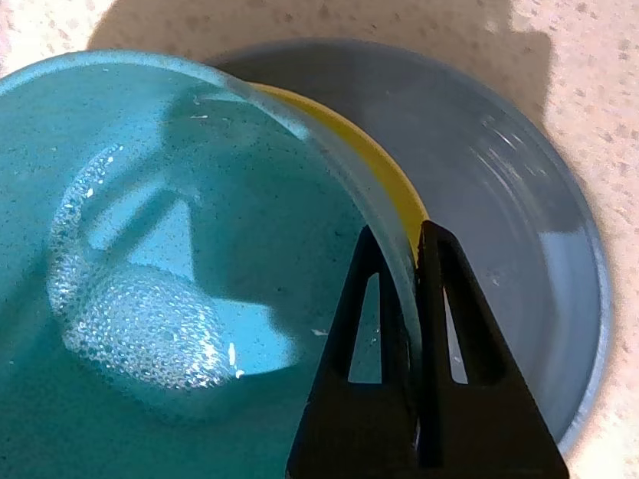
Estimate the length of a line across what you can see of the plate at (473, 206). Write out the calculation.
Actual size ~ 15.9 cm
Edges: (323, 40), (607, 354)
Size in pixels = sqrt((607 - 323)**2 + (354 - 40)**2) = 423 px
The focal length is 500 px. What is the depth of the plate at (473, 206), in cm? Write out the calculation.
Depth = focal length * actual size / size in pixels = 500 * 15.9 / 423 = 18.8 cm
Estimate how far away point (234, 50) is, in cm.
16.6
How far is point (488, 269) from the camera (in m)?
0.195
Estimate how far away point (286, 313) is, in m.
0.173
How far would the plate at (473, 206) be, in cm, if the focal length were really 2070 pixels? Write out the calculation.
Depth = focal length * actual size / size in pixels = 2070 * 15.9 / 423 = 77.8 cm
